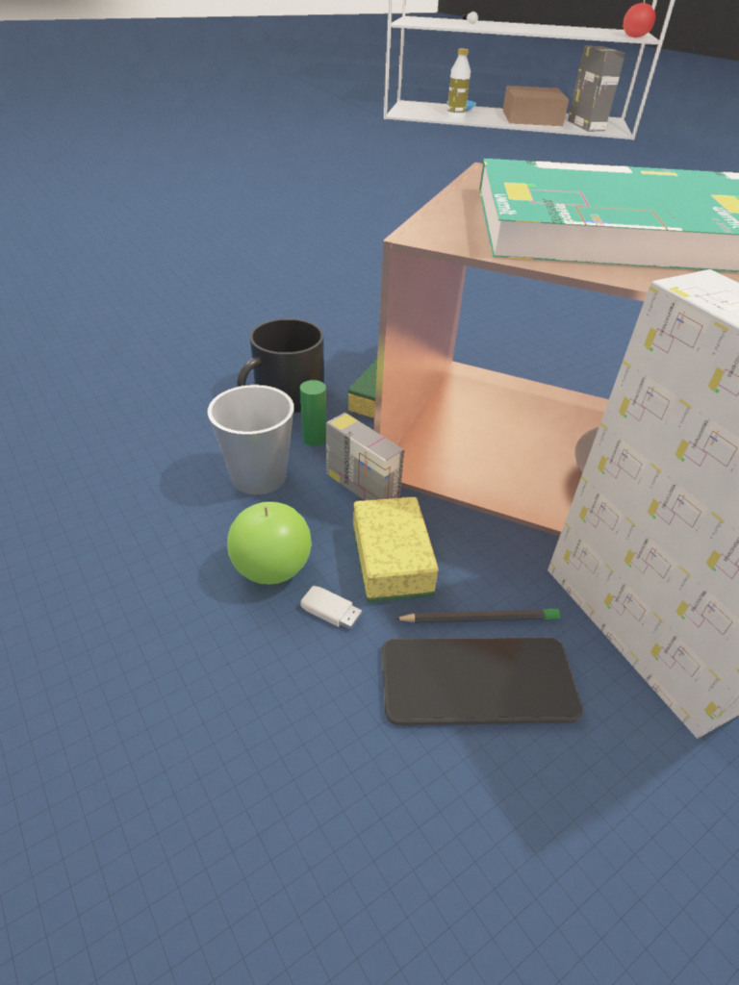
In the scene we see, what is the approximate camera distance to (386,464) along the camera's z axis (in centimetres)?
57.3

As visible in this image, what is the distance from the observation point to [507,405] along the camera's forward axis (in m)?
0.757

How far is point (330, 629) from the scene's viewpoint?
512 millimetres

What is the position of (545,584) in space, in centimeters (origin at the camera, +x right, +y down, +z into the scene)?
(16.1, 8.4, 55.6)

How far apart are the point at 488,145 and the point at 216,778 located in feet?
6.039

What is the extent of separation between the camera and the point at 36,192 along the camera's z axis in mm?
1306

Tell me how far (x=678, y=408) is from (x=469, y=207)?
0.288 m

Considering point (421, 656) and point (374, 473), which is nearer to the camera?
point (421, 656)

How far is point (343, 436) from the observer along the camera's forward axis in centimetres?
60.1

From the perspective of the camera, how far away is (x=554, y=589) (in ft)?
1.811

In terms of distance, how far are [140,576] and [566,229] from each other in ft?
1.494

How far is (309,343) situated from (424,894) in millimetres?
592

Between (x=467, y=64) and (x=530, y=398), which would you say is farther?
(x=467, y=64)

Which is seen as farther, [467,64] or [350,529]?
[467,64]

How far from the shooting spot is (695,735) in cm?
45.2

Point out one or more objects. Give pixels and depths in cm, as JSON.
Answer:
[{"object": "mug", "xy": [285, 365], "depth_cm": 69.4}, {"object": "cylinder", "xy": [314, 413], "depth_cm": 66.3}]

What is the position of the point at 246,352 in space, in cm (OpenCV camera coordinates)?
(-17.0, -19.5, 84.3)

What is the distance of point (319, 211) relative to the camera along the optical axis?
1283 millimetres
